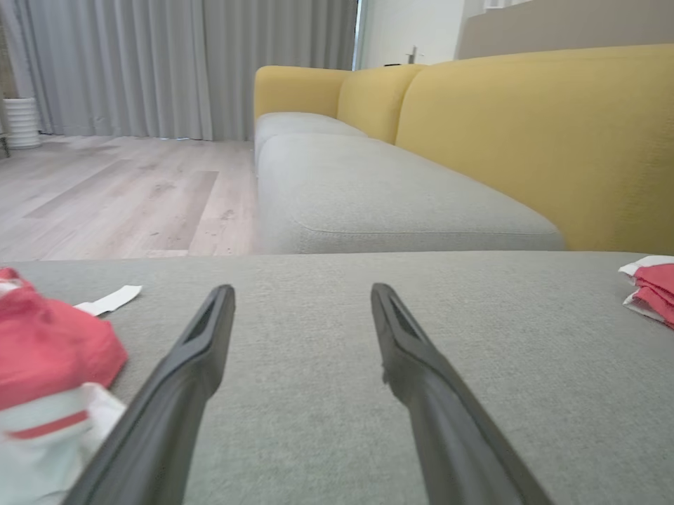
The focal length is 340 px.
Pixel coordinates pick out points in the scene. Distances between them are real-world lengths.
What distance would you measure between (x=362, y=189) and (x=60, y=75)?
139.62 inches

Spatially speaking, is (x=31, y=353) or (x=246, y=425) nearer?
(x=31, y=353)

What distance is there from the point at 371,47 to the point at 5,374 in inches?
129.33

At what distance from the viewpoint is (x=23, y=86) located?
2.62 meters

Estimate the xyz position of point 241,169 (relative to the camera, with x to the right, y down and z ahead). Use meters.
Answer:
(-0.642, -0.558, 2.274)

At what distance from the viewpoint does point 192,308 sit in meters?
0.26

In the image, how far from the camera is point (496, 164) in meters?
0.96

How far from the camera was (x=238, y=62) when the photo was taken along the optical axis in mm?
3115

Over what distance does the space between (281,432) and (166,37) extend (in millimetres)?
3658

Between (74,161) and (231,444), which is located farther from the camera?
(74,161)

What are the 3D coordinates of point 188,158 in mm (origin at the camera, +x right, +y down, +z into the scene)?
(-1090, -697, 2453)

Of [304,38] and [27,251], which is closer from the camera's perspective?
[27,251]

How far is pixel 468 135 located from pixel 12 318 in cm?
116.2

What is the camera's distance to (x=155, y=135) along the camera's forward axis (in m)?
3.18

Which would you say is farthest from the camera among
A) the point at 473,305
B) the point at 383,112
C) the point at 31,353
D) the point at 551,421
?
the point at 383,112

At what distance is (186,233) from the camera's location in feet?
4.22

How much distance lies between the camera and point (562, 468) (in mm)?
175

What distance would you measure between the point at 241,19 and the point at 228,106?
73.4 centimetres

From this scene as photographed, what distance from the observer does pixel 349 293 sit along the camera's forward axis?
0.31 meters

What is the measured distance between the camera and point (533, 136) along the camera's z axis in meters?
0.85

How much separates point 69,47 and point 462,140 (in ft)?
11.32

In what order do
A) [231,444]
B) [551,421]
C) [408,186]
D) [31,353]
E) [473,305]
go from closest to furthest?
[31,353] → [231,444] → [551,421] → [473,305] → [408,186]

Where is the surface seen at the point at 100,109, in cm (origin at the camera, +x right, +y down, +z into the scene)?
(-216.8, -133.2, 296.5)
